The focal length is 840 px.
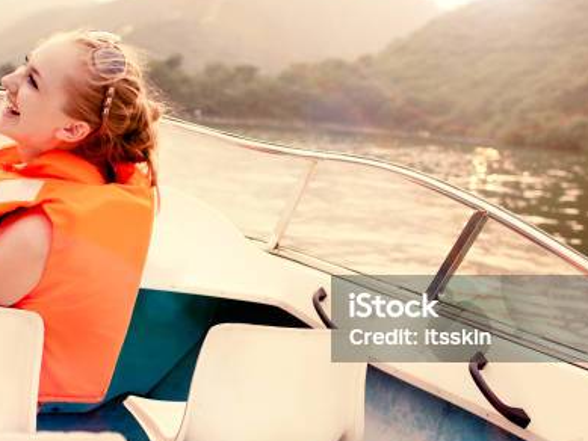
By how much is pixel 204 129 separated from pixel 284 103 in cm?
4851

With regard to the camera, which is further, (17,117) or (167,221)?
(167,221)

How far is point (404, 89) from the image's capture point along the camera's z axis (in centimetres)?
5849

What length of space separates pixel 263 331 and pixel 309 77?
56.8 meters

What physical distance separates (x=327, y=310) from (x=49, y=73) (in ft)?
4.20

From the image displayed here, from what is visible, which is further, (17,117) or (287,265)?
(287,265)

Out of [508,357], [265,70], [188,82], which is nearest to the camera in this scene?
[508,357]

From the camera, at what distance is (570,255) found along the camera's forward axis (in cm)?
203

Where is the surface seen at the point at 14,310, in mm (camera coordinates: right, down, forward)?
(-429, 138, 1272)

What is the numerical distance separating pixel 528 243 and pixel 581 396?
1.48 ft

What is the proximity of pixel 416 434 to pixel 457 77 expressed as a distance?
2278 inches

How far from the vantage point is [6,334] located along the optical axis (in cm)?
128

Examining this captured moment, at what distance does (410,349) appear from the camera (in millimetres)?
2359

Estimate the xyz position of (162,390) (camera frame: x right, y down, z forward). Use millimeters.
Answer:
(-499, 645, 3176)

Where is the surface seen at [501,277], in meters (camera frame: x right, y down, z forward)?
(0.55, 0.15, 2.29)

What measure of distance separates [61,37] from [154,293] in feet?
4.46

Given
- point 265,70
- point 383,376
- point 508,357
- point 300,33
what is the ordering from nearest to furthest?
1. point 508,357
2. point 383,376
3. point 265,70
4. point 300,33

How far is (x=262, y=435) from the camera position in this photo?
179 centimetres

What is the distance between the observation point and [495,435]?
2.13m

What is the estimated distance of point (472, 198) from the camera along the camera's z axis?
231cm

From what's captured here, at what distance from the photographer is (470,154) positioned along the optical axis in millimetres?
56327

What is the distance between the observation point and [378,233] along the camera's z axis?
1093 inches

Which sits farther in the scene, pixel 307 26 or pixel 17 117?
pixel 307 26
